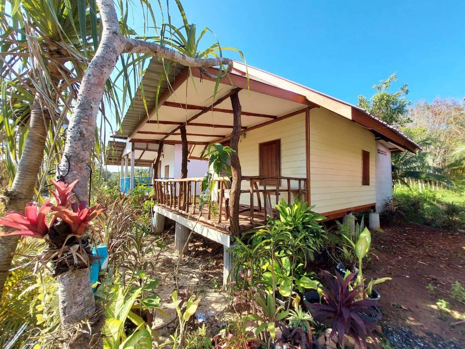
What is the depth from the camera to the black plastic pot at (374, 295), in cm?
283.8
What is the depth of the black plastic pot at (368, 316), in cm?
231.2
